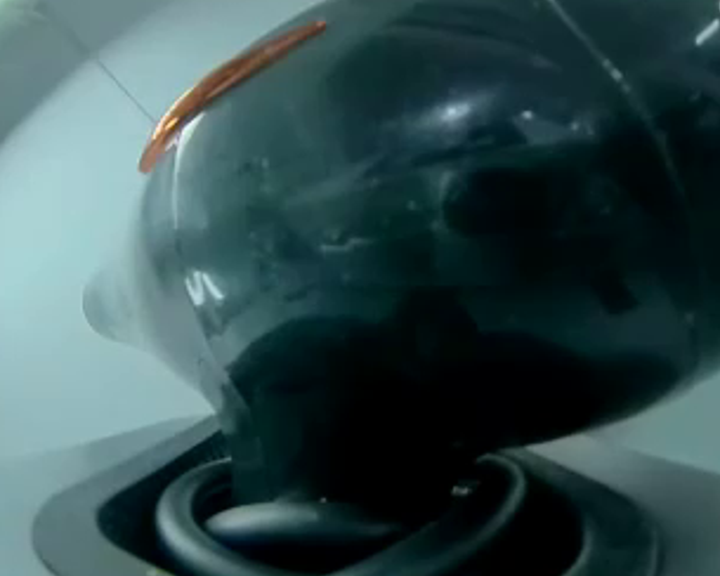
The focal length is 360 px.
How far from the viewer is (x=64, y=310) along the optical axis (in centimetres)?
101.3

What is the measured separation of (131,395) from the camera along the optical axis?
1.08 m

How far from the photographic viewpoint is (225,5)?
1077 millimetres

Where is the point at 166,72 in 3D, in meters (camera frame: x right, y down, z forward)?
(-0.707, -0.784, 1.049)

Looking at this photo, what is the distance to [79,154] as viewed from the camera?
99.2 centimetres

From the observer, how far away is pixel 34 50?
2.919 ft

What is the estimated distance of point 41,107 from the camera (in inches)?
36.61

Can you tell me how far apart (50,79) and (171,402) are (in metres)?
1.31

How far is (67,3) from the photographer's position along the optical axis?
0.90 meters

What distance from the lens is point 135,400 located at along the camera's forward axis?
42.93 inches

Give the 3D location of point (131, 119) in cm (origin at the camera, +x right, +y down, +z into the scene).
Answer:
(-81.8, -59.1, 103.4)

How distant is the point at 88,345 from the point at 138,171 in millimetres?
640

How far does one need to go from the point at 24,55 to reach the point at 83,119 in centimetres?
45.9

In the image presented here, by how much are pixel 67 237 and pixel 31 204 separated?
0.20m
